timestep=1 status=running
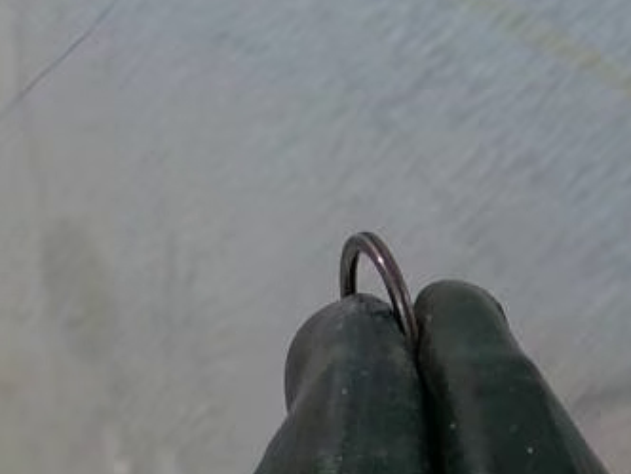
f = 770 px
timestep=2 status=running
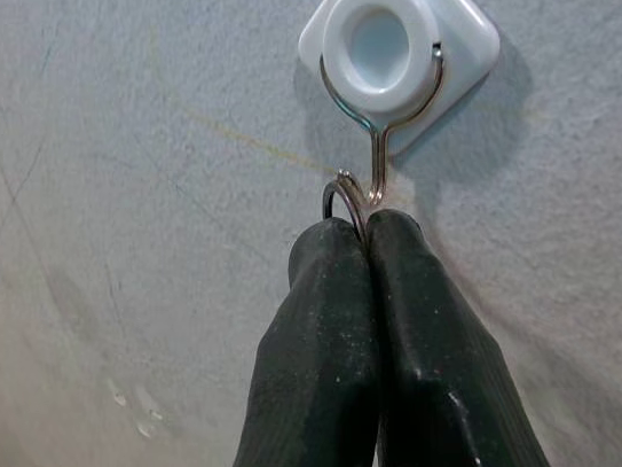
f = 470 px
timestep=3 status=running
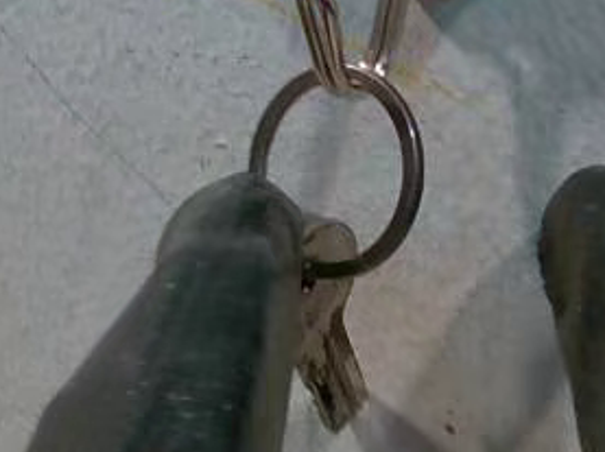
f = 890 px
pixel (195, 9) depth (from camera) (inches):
5.6
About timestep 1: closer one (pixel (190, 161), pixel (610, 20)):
pixel (610, 20)
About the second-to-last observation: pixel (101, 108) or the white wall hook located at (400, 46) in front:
white wall hook located at (400, 46)
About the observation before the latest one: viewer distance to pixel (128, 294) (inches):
9.1
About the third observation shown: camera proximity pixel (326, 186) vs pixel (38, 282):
pixel (326, 186)
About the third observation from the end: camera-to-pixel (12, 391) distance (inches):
13.8
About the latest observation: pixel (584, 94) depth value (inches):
4.1
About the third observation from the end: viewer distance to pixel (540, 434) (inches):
2.5
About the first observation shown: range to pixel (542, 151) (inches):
5.2
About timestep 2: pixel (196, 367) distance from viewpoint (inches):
8.5
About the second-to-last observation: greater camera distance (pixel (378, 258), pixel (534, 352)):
pixel (534, 352)
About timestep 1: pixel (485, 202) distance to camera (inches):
5.6
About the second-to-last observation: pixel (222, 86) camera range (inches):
5.8
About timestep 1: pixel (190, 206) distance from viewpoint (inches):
8.2
